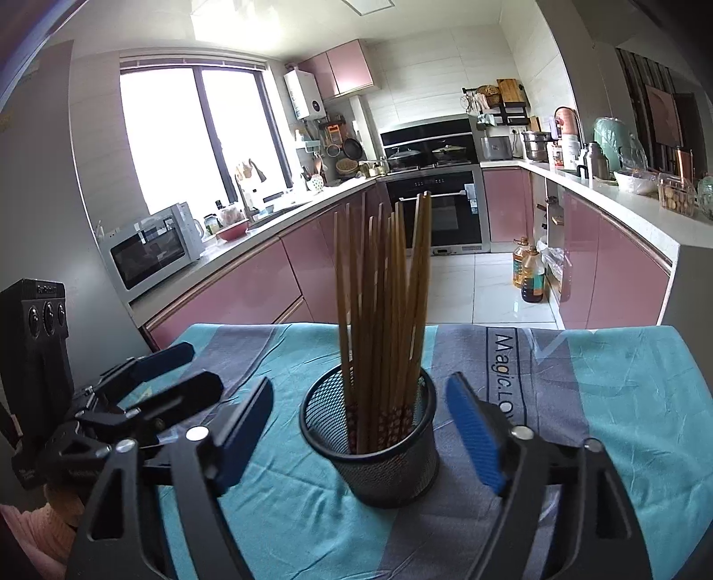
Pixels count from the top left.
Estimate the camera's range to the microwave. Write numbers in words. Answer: seventy-seven centimetres
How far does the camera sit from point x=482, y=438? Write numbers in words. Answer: eight centimetres
